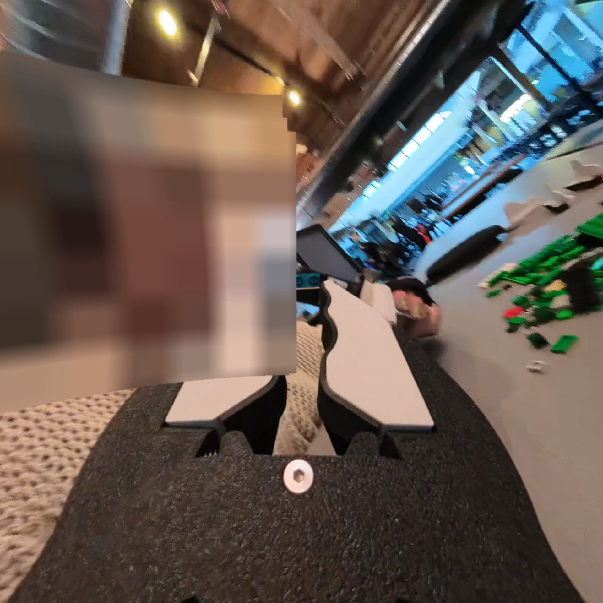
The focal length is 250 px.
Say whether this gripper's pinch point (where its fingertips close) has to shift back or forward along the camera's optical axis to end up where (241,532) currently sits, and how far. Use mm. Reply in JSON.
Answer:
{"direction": "back", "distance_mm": 101}

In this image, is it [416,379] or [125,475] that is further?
[416,379]

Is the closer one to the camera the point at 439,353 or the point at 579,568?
the point at 579,568

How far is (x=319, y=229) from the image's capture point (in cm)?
93.8

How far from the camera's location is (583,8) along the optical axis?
4335 mm

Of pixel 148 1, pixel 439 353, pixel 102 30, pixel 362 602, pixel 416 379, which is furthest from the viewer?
pixel 148 1

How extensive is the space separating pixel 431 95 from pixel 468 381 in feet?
21.930

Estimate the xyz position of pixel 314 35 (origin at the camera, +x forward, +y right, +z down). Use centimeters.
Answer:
(273.1, 14.4, -286.6)

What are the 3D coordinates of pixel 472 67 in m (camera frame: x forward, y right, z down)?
(4.676, 3.160, -4.321)

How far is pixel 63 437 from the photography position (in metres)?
0.216

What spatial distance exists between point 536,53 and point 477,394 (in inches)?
296.86

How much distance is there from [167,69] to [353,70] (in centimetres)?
253.0

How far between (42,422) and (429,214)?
16.013 feet

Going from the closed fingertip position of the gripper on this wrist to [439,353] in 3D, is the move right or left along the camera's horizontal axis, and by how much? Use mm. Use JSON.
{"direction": "right", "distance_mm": 159}

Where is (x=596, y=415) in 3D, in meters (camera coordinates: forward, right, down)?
(0.128, 0.149, 0.057)

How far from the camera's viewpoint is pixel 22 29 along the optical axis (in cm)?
120.2

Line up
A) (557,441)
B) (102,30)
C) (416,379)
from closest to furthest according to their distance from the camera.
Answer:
1. (416,379)
2. (557,441)
3. (102,30)

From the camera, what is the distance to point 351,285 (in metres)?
0.323

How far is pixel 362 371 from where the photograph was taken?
0.076 m

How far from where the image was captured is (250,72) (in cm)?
296.2

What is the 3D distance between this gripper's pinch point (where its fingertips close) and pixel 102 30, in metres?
2.158

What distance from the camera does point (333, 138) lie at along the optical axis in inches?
178.37

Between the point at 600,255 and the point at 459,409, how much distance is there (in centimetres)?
27.8

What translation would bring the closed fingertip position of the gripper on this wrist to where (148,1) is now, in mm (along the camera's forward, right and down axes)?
(1782, -1166, -2272)

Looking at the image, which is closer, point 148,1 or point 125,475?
point 125,475

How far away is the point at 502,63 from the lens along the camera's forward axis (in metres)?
4.659

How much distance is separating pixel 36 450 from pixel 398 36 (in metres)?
5.803
